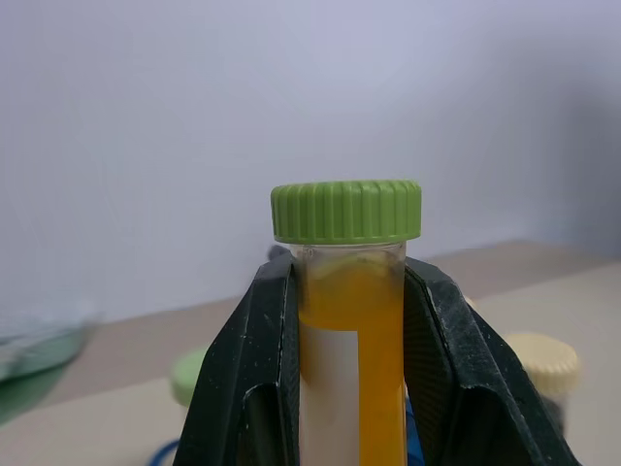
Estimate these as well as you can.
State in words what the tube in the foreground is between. The tube is between the two black gripper fingers.
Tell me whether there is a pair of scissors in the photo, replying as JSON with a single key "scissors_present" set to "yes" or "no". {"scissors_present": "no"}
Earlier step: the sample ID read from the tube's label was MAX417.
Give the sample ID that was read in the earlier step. The sample ID read earlier was MAX417.
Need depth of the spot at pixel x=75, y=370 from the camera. Approx. 43.5 centimeters
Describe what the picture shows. A black gripper holds a clear tube of orange contents with a green ribbed cap and a pale label, with other capped items blurred on a light surface behind it.
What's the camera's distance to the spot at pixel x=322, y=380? Approx. 8.3 centimeters
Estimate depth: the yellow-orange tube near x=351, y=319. Approx. 7.9 centimeters
